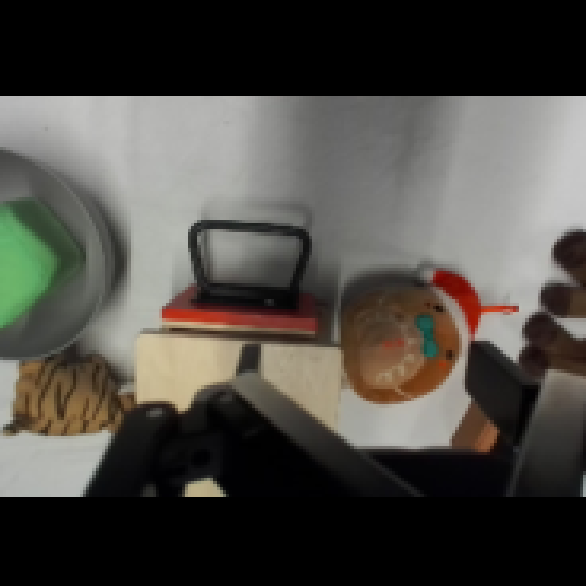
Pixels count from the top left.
How far is the spot at pixel (x=326, y=313) from me, looking through this camera? Use inches. No need to be exact. Answer in JSON.
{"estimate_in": 15}
Find a small striped tiger toy and give the pixel. Answer in JSON.
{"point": [65, 393]}
Find a round orange-brown stuffed toy. Give the pixel, then the depth in inches. Answer in JSON.
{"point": [399, 339], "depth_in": 12}
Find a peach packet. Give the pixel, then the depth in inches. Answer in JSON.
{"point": null, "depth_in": null}
How far off is the spot at pixel (x=361, y=167) from whoever took this picture? Use inches. No need to be exact. Answer in JSON.
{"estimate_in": 14}
Where in the image can you see a loop handle? Answer in JSON.
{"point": [250, 265]}
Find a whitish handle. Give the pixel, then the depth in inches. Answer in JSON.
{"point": null, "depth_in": null}
